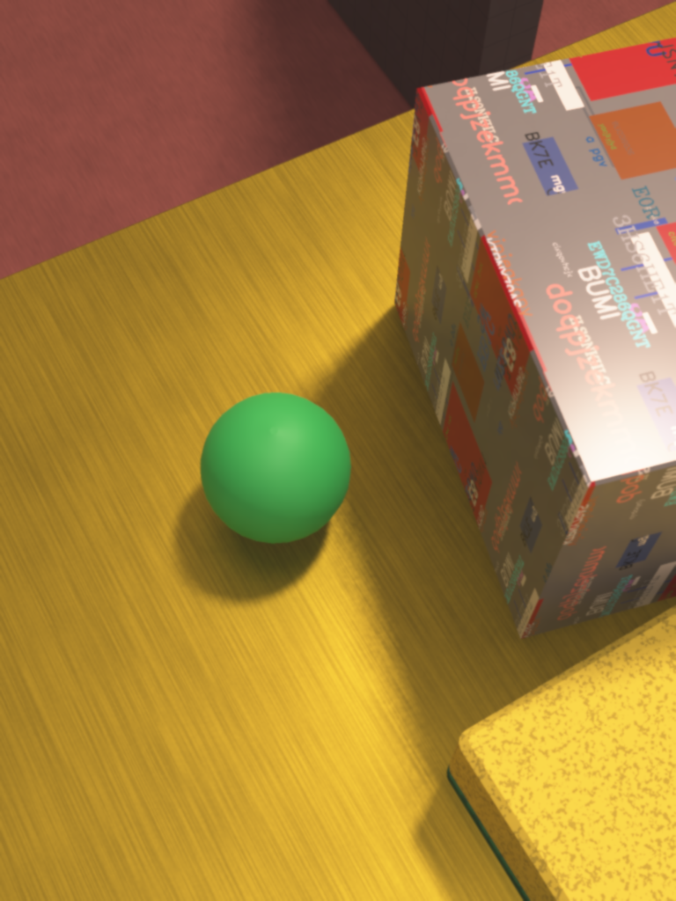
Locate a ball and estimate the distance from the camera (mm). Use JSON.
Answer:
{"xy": [275, 467], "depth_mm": 303}

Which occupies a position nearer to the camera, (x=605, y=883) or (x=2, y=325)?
(x=605, y=883)

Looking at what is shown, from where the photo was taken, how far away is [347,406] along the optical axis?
1.166ft

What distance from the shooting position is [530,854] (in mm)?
267

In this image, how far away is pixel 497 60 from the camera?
52.84 inches

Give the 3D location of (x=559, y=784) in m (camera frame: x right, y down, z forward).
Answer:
(0.049, 0.075, 0.273)

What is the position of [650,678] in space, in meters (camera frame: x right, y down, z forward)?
(0.073, 0.053, 0.285)

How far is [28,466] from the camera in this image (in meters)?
0.34

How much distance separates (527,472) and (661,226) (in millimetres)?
63

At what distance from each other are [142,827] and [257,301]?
158 mm

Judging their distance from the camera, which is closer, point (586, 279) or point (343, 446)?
point (586, 279)

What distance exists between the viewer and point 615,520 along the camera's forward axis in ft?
0.87

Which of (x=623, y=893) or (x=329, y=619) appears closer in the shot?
(x=623, y=893)

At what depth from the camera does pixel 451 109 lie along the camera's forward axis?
0.29 m

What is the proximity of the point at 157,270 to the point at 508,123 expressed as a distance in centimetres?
13.3

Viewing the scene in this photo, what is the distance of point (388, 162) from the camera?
40.0cm

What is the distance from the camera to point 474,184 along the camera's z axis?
280mm

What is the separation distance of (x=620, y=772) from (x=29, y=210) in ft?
4.26
